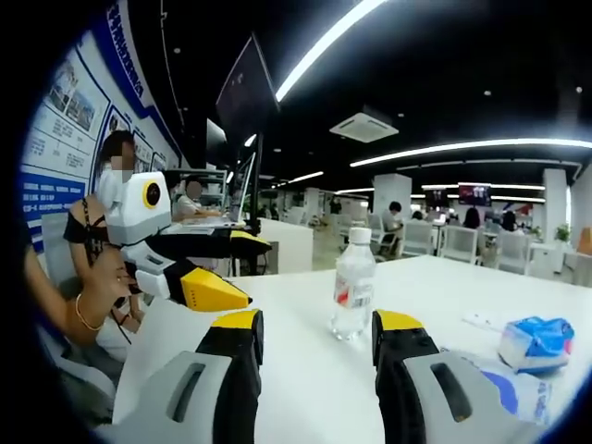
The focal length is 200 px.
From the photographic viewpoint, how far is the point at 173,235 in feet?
0.59

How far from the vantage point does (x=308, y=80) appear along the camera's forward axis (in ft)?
7.17

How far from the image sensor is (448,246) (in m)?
2.03

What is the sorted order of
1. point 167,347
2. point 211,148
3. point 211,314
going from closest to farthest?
1. point 167,347
2. point 211,314
3. point 211,148

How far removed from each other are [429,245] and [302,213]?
187.0 centimetres

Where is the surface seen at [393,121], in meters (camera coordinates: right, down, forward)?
(1.367, -1.801, 2.894)

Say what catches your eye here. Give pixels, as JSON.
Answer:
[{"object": "blue tissue pack", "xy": [536, 339]}, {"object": "water bottle", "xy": [353, 282]}, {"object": "thin white strip", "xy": [483, 321]}]

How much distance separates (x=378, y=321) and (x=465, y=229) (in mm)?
2419

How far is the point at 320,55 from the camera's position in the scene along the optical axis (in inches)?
59.11

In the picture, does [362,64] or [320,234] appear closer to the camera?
[362,64]

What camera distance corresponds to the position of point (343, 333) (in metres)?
0.28

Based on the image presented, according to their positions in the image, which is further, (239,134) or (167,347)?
(239,134)

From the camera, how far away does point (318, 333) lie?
296 millimetres

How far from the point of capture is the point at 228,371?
53 millimetres

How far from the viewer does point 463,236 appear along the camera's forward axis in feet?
5.97

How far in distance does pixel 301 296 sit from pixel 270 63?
2.61 meters

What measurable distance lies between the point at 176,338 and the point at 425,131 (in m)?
4.02

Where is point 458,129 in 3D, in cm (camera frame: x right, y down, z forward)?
(253.4, -169.8, 248.0)
